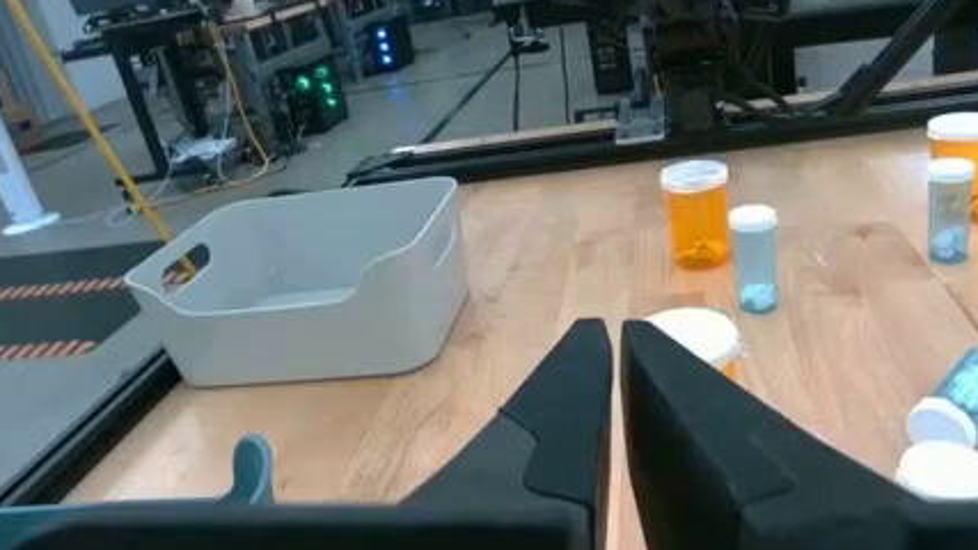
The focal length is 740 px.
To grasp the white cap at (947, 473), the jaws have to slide right.
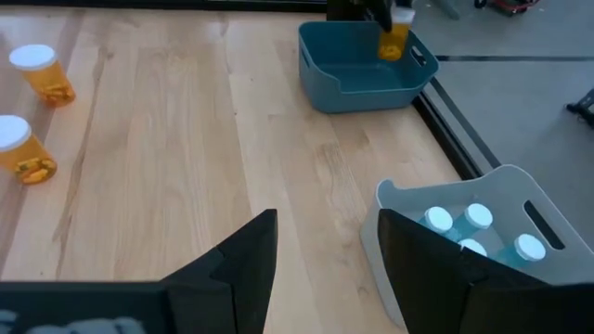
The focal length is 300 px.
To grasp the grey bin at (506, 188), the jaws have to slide right.
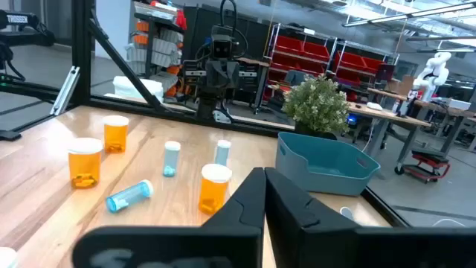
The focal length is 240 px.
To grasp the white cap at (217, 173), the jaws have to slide left.
